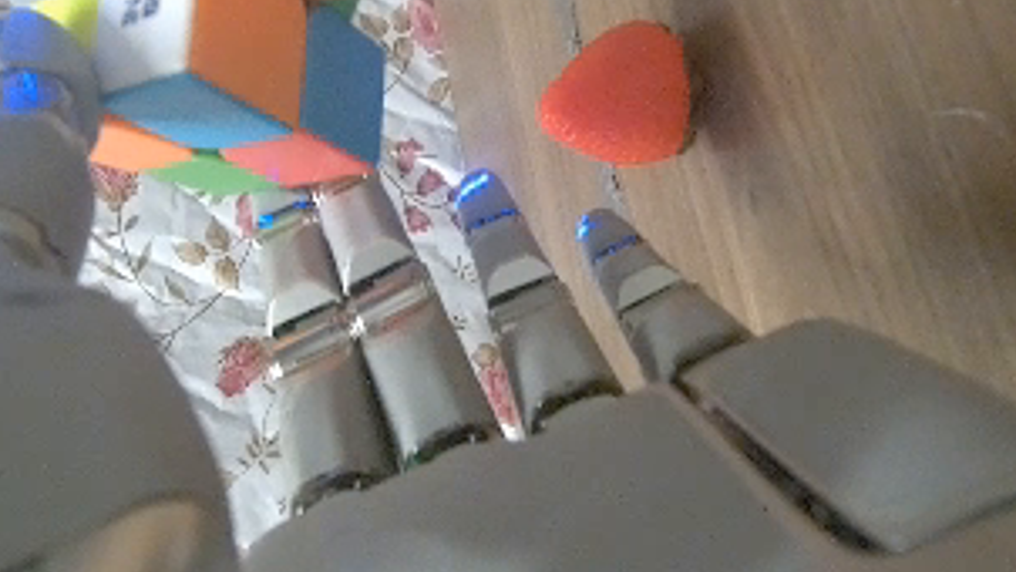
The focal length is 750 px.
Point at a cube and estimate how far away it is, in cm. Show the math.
Position in the image: (196, 11)
Endpoints: (99, 33), (304, 33)
Apparent size = 304 - 99 = 205 px
Physical size: about 3.2 cm
Depth = focal length * physical size / apparent size = 750 * 3.2 / 205 = 11.7 cm
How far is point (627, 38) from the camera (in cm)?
22.5
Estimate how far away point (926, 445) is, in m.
0.065
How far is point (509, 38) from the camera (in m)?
0.419
